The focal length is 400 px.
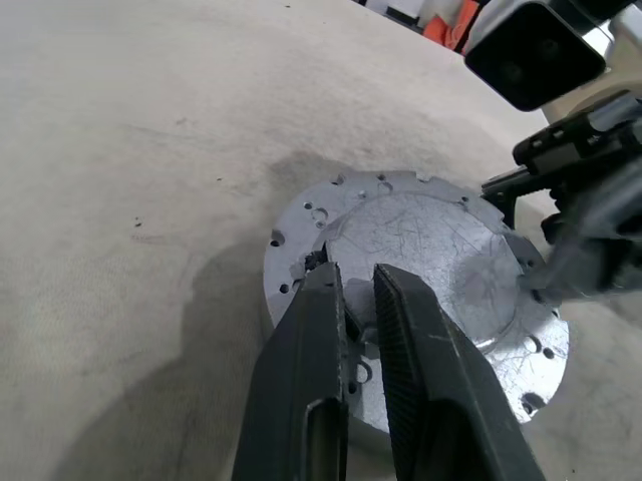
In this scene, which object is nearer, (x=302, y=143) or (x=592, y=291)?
(x=592, y=291)

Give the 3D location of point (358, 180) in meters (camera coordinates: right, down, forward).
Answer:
(0.015, -0.023, 0.148)

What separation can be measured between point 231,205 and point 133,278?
51mm

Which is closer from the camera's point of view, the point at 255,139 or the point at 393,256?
the point at 393,256

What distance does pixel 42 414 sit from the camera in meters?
0.095

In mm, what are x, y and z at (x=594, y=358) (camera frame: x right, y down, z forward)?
(118, 50, 166)

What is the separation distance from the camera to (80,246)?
0.130m

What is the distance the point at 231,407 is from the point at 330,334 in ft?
0.190

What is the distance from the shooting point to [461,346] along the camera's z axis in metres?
0.067

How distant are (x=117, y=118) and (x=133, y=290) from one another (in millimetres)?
95

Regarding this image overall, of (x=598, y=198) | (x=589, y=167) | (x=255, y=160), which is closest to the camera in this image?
(x=598, y=198)

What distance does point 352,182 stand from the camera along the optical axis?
147 millimetres

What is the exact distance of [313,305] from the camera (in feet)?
0.245

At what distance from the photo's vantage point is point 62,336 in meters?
0.109

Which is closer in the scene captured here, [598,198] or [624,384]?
[598,198]

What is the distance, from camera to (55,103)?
0.562ft

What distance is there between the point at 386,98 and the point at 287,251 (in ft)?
0.697

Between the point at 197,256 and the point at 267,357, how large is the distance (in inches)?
3.28

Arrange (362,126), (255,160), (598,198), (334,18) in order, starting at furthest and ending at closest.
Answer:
(334,18) → (362,126) → (255,160) → (598,198)

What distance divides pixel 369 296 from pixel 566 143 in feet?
0.371

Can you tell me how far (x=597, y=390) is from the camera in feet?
0.503

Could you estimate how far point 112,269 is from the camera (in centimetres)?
12.8

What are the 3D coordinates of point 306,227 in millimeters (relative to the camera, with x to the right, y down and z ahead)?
(-4, -5, 129)
